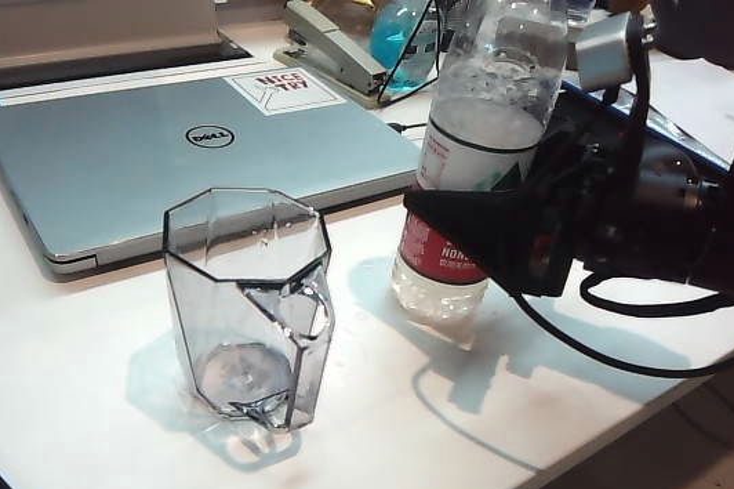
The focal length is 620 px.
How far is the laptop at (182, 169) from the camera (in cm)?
50.3
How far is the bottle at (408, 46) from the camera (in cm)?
66.7
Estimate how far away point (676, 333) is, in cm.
43.1
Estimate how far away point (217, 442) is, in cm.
32.8
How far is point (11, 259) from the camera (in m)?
0.42
